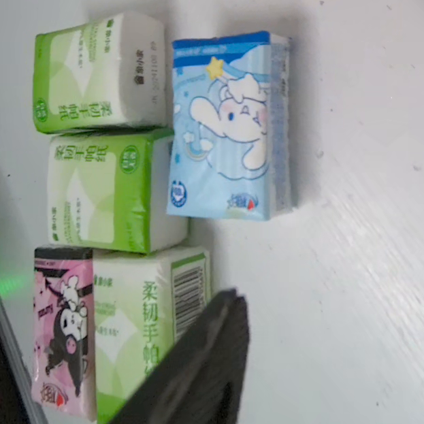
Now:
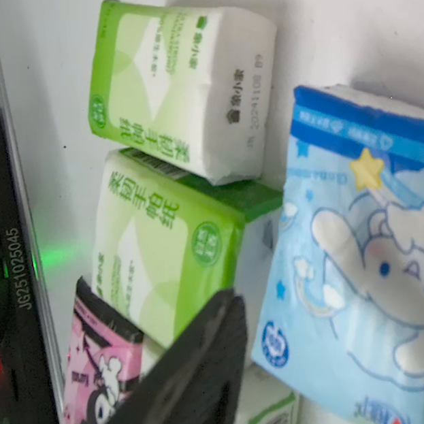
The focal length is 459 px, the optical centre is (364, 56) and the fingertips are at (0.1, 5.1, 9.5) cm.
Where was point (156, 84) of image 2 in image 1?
[83, 72]
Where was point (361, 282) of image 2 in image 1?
[219, 128]
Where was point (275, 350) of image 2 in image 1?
[179, 196]
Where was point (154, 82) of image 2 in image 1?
[81, 71]
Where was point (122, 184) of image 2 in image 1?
[65, 151]
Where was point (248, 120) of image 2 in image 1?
[150, 84]
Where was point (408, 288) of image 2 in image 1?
[244, 121]
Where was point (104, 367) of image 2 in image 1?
[64, 288]
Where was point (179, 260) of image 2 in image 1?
[112, 179]
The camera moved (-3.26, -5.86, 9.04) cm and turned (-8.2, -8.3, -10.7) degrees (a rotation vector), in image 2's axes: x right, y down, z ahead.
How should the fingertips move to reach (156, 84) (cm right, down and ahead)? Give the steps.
Same point in image 1: (83, 72)
Lens distortion: small
Corrected for the turn = (83, 72) rotated by (8.2, 8.3, 10.7) degrees = (172, -36)
Parallax in y = -36 - 84 = -120 px
Pixels from centre = -36 - 56 = -92 px
Depth = (focal length · move down - pixels from centre · move ahead) / parallax = (459 · (-5.86) - (-92) · 9.04) / (-120) = (-2689.74 - (-831.68)) / (-120) = -1858.06 / (-120) = 15.5 cm
Right of the camera = (x - centre x) · depth / focal length = (156 - 364) · 15.5 / 459 = -7.0 cm
Down from the camera = (y - centre y) · depth / focal length = (84 - 56) · 15.5 / 459 = 0.9 cm
Offset = (right, down, depth) - fingertips = (-7.0, 0.9, 15.5) - (0.1, 5.1, 9.5) = (-7.1, -4.2, 6.0) cm
Between the fingers? no
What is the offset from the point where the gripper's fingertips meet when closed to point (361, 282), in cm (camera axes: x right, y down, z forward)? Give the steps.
Same point in image 1: (219, 128)
Lens distortion: small
Corrected for the turn = (219, 128) rotated by (8.2, 8.3, 10.7) degrees = (286, 40)
Parallax in y = 40 - 282 = -242 px
Pixels from centre = 40 - 56 = -16 px
Depth = (focal length · move down - pixels from centre · move ahead) / parallax = (459 · (-5.86) - (-16) · 9.04) / (-242) = (-2689.74 - (-144.64)) / (-242) = -2545.1 / (-242) = 10.5 cm
Right of the camera ≈ -0.1 cm
Down from the camera ≈ 4.8 cm
Offset = (right, down, depth) - fingertips = (-0.1, 4.8, 10.5) - (0.1, 5.1, 9.5) = (-0.2, -0.3, 1.0) cm
Between the fingers? maybe
